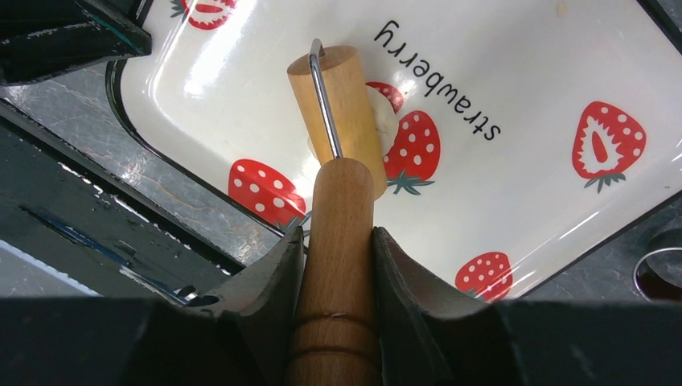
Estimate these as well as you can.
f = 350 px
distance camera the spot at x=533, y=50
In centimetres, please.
21.2 cm

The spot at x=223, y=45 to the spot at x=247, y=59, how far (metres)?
0.017 m

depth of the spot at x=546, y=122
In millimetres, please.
234 mm

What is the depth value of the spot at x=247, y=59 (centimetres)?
22.7 cm

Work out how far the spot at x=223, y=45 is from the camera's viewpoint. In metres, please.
0.224 m

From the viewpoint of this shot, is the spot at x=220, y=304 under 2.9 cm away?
No

